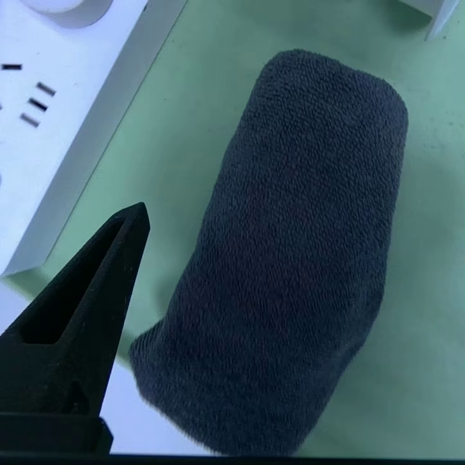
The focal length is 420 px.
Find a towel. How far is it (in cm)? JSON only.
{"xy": [293, 258], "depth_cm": 12.6}
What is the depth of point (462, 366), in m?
0.170
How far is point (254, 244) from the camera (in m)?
0.127
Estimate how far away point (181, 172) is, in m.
0.183
